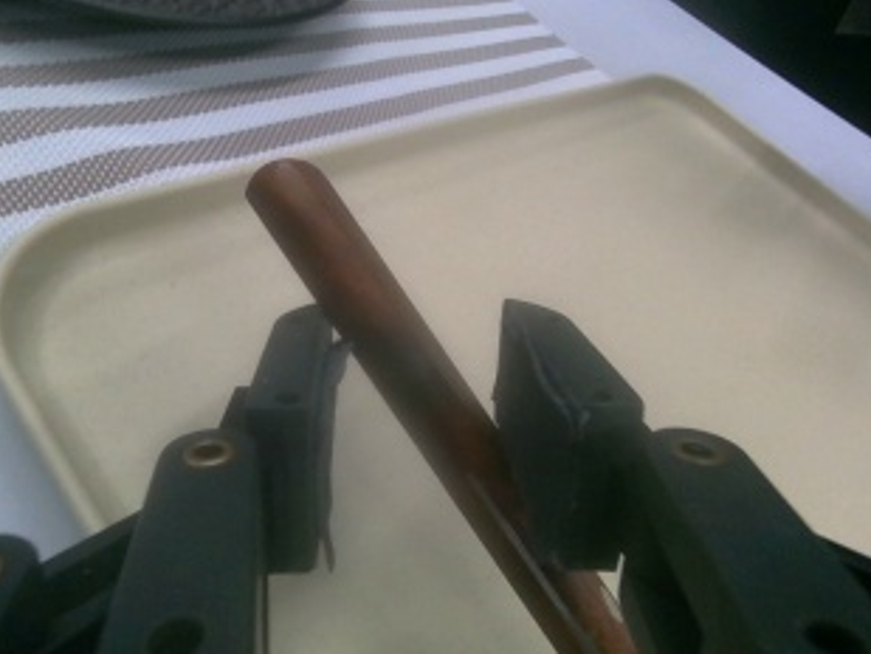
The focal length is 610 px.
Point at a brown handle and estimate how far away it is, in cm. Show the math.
Location: (353, 286)
Endpoints: (410, 436), (472, 393)
Apparent size = sqrt((472 - 410)^2 + (436 - 393)^2) = 75 px
True size ≈ 1.1 cm
Distance = focal length * true size / apparent size = 610 * 1.1 / 75 = 8.9 cm
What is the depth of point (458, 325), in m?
0.175
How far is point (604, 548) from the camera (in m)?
0.077
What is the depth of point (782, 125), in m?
0.405
